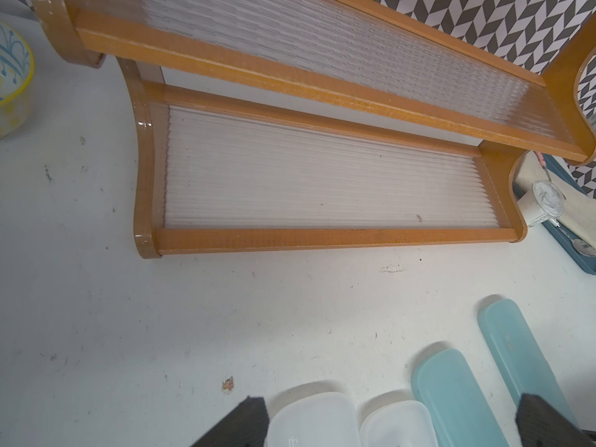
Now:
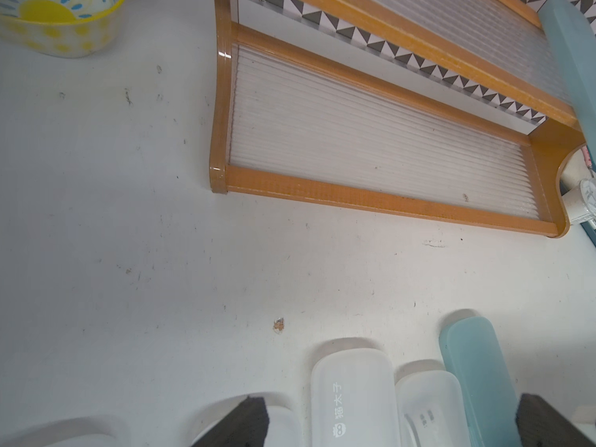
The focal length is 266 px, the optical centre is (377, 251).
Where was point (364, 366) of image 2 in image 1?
[324, 413]
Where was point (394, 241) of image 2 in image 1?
[349, 274]
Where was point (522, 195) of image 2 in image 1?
[478, 205]
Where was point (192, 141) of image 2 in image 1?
[122, 208]
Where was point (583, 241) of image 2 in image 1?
[546, 239]
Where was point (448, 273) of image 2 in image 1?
[408, 297]
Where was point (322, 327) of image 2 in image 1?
[276, 378]
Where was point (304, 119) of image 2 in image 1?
[243, 167]
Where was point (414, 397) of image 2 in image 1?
[382, 435]
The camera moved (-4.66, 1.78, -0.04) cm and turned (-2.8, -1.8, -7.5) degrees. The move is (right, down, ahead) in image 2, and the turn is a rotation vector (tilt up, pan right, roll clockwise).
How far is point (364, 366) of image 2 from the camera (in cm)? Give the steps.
Match in image 1: (324, 413)
Lens distortion: small, but non-square pixels can throw off triangulation
Depth ≈ 25.6 cm
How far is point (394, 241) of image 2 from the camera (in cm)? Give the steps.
Match in image 1: (349, 274)
Lens distortion: small
Corrected for the turn = (349, 274) rotated by (2.8, 1.8, 7.5) degrees = (356, 258)
Shift in x = 356 − 394 = -38 px
Pixels from centre = 356 − 377 = -21 px
Depth = (focal length × move right − pixels from centre × move ahead) ÷ shift = (266 × (-4.66) − (-21) × (-0.04)) ÷ (-38) = (-1239.56 − 0.84) ÷ (-38) = -1240.4 ÷ (-38) = 32.6 cm
